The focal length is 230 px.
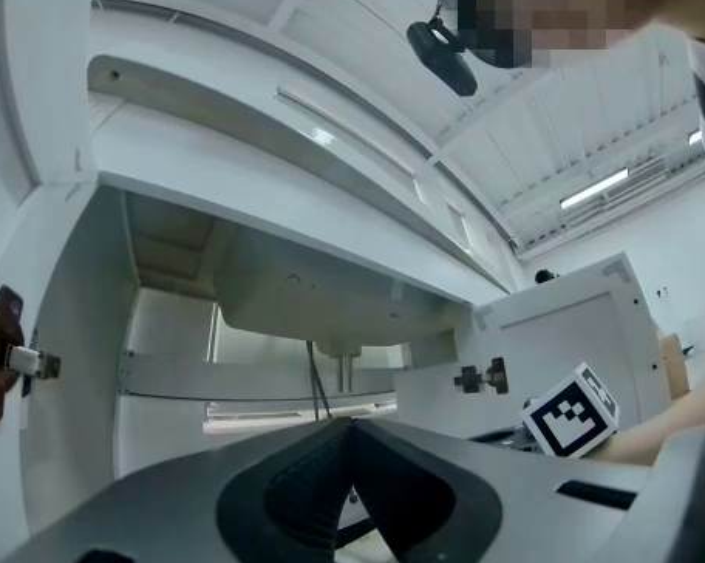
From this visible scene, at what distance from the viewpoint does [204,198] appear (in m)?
0.162

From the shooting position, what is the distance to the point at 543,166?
2.488 meters

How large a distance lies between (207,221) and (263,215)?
0.180 metres

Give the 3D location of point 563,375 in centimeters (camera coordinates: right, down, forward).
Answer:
(32.7, 13.9, 26.6)

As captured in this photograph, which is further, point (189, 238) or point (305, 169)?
point (189, 238)

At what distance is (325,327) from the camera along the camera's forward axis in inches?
17.57

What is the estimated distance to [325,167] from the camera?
248mm

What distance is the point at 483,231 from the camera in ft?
9.136

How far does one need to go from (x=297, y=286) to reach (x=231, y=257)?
0.436 ft

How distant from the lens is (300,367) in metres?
0.598

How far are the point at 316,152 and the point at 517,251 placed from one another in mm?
4891

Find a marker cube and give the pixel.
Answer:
(569, 412)

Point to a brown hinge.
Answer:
(2, 356)

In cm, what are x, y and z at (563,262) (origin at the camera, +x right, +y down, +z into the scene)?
(380.4, -43.1, 334.6)

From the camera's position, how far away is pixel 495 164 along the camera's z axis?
8.346 ft

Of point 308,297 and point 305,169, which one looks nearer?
point 305,169

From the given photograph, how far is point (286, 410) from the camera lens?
56.9cm

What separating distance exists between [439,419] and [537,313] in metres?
0.285

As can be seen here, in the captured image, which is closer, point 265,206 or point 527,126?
point 265,206
